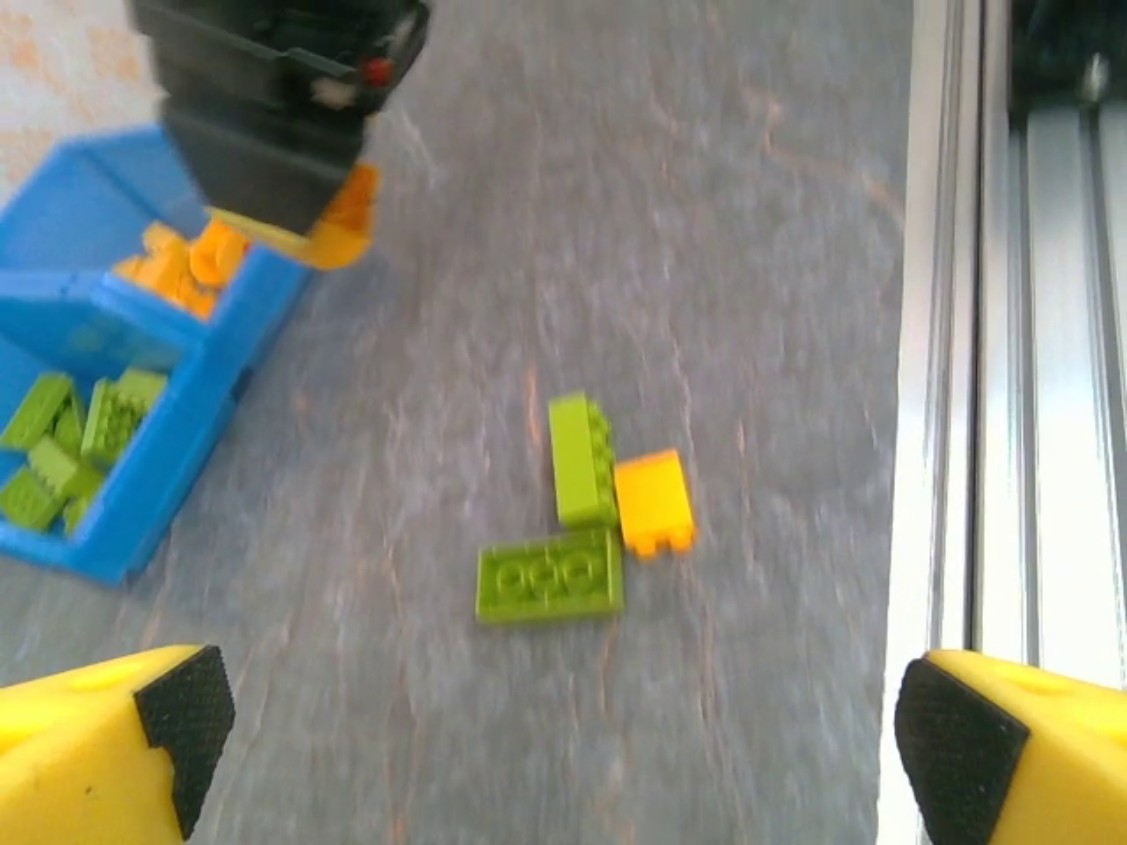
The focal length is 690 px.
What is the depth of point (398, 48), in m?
0.222
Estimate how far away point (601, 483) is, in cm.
31.7
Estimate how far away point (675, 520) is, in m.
0.304
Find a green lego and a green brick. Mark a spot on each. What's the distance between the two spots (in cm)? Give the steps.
Green lego: at (566, 576), depth: about 30.5 cm
Green brick: at (115, 414), depth: about 48.7 cm
Offset in the image plane: about 32.5 cm
Depth offset = 48.7 - 30.5 = 18.2 cm
Straight-line distance = sqrt(offset in the image plane^2 + depth offset^2) = sqrt(32.5^2 + 18.2^2) = 37.2 cm
